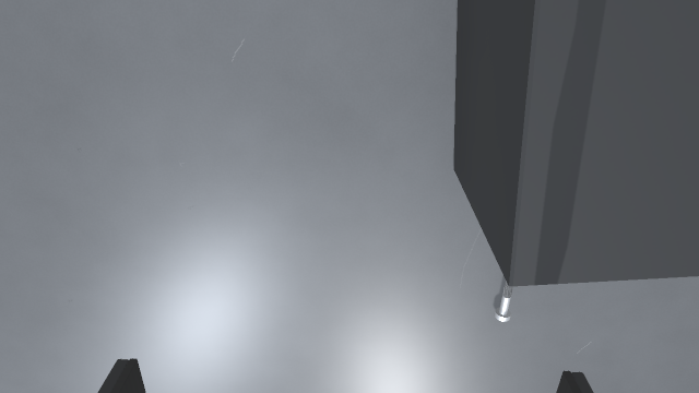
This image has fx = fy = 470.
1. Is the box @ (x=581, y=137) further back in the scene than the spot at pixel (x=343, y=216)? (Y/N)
N.
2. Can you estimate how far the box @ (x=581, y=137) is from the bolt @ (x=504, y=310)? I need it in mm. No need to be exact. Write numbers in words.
One hundred forty-two millimetres.
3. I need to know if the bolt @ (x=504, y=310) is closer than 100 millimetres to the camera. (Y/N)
N.
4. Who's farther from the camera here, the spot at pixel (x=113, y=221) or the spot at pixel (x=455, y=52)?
The spot at pixel (x=113, y=221).
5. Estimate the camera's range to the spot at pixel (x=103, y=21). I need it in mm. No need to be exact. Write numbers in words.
One hundred seventy-seven millimetres.
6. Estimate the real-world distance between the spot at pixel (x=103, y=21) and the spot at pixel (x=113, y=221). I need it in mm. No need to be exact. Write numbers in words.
Eighty-eight millimetres.
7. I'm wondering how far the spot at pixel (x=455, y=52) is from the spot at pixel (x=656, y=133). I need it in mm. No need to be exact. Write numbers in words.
Eighty-nine millimetres.
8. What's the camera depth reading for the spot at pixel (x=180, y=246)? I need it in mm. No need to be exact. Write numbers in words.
Two hundred twenty-two millimetres.
